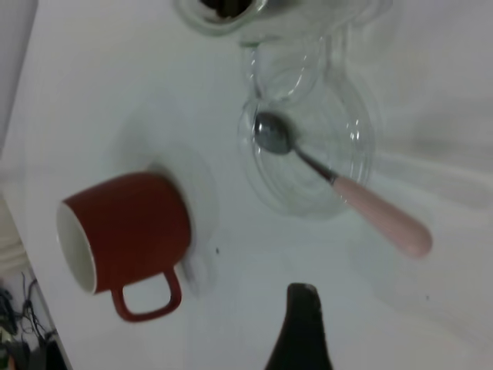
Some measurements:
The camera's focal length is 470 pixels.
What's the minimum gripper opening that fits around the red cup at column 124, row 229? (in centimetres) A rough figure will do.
The span of the red cup at column 124, row 229 from edge to edge is 11 cm.
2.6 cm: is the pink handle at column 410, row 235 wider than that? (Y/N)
N.
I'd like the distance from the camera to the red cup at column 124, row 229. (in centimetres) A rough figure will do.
The picture puts the red cup at column 124, row 229 at a depth of 36 cm.
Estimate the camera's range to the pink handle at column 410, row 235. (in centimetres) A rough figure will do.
Seen from the camera, the pink handle at column 410, row 235 lies at a depth of 18 cm.
